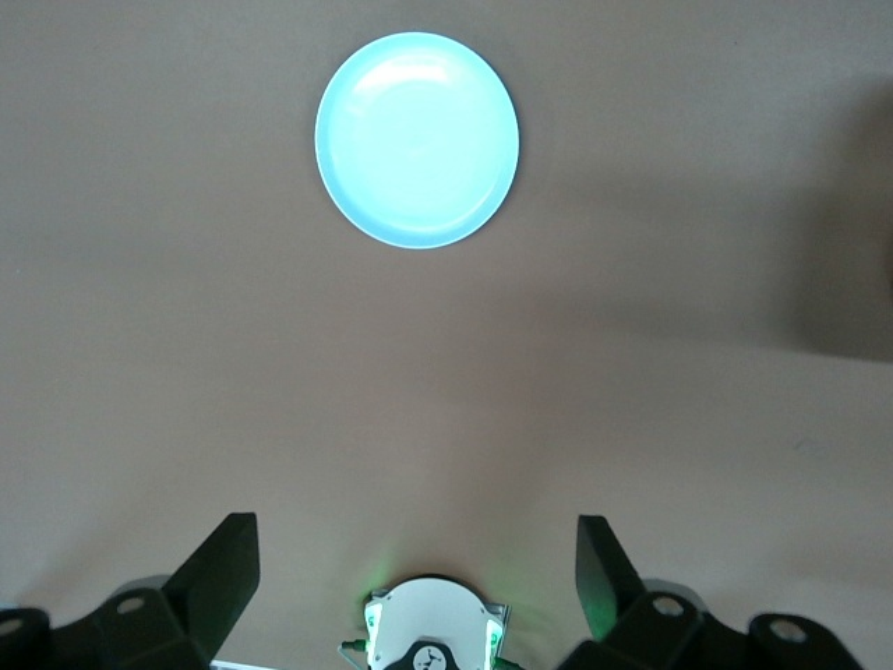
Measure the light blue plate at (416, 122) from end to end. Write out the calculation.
Physical size ≈ 18.5 cm
Edge pixels: (417, 32), (417, 247)
Size in pixels = 247 - 32 = 215 px
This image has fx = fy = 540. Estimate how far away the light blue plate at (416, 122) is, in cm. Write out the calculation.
Depth = focal length · physical size / size in pixels = 540 · 18.5 / 215 = 46.5 cm
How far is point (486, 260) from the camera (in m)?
0.54
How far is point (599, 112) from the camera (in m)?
0.48
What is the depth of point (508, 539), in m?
0.68
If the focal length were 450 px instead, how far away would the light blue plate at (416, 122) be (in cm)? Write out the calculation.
Depth = focal length · physical size / size in pixels = 450 · 18.5 / 215 = 38.7 cm
